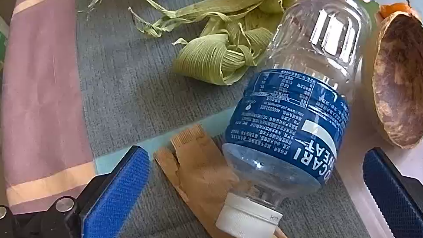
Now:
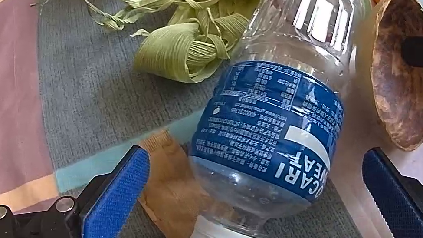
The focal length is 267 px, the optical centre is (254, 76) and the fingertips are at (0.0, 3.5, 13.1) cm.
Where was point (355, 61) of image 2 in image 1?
[361, 70]
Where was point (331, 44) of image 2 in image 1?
[340, 57]
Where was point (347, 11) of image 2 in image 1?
[355, 29]
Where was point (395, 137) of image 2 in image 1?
[394, 138]
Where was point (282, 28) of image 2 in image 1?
[301, 43]
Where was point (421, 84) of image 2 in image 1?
[421, 92]
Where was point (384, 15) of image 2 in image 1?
[387, 32]
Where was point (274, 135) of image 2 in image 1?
[294, 126]
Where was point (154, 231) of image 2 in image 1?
[185, 211]
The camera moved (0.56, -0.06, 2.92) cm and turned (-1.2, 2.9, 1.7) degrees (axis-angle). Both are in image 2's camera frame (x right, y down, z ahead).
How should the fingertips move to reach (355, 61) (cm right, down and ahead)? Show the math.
Same point in image 1: (361, 70)
Lens distortion: too large to triangulate
Estimated depth ≈ 13.2 cm
Right of the camera ≈ 5.3 cm
Down from the camera ≈ -0.8 cm
From the fingertips = (right, down, depth) − fingertips = (5.3, -0.8, 13.2) − (0.0, 3.5, 13.1) = (5.3, -4.3, 0.1) cm
Between the fingers? no
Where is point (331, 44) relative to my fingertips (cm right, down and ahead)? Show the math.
Same point in image 1: (340, 57)
Lens distortion: small
Corrected for the turn = (340, 57) rotated by (1.2, -2.9, -1.7) degrees = (325, 49)
Shift in x = 325 − 331 = -6 px, too small to triangulate
Estimated depth ≈ 11.9 cm
Right of the camera ≈ 3.6 cm
Down from the camera ≈ -1.5 cm
From the fingertips = (right, down, depth) − fingertips = (3.6, -1.5, 11.9) − (0.0, 3.5, 13.1) = (3.6, -5.0, -1.2) cm
Between the fingers? no
